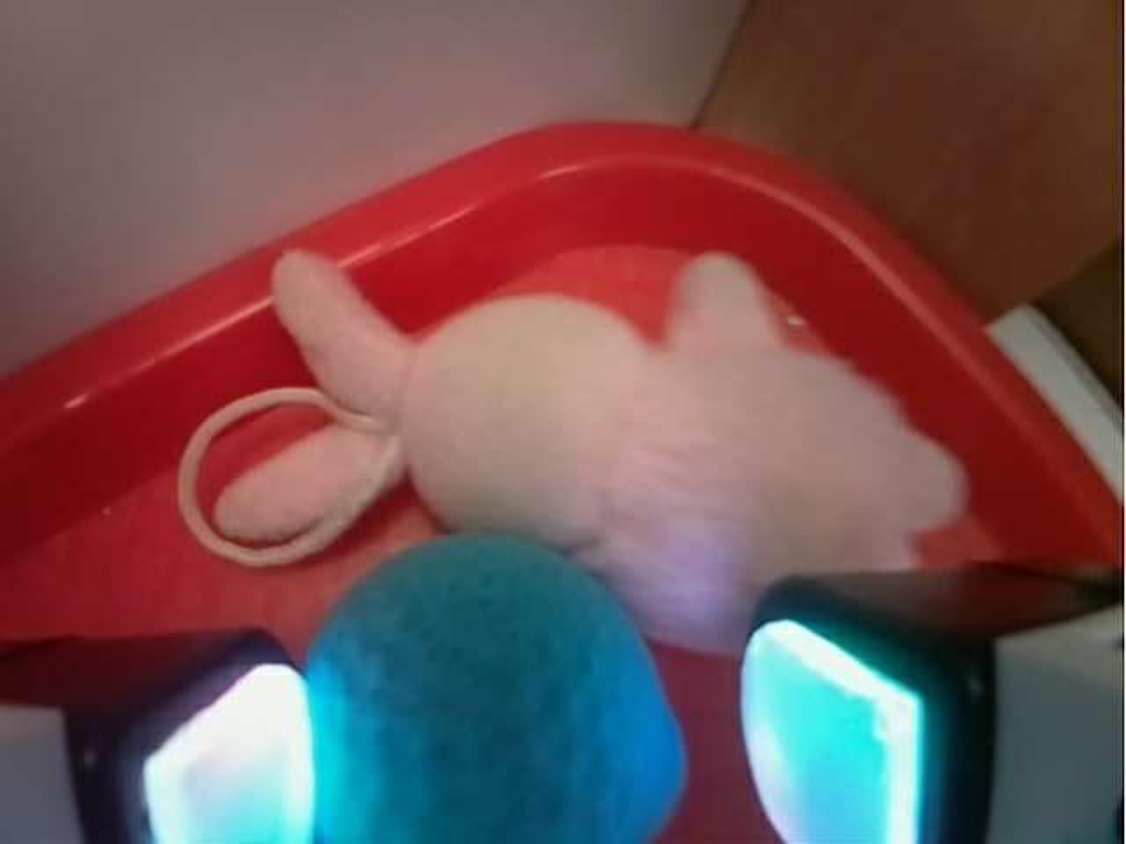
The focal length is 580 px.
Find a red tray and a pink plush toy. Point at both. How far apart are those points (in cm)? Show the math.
Red tray: pixel (99, 554), depth ≈ 8.7 cm
Pink plush toy: pixel (716, 461), depth ≈ 6.8 cm
Gap across the image ≈ 9.1 cm
Depth gap = 8.7 − 6.8 = 1.9 cm
Distance = √(gap across the image² + depth gap²) = √(9.1² + 1.9²) = 9.3 cm
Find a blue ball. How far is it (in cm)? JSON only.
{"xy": [489, 707], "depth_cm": 5.2}
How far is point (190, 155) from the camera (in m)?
0.08
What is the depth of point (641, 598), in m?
0.07
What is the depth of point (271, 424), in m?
0.09
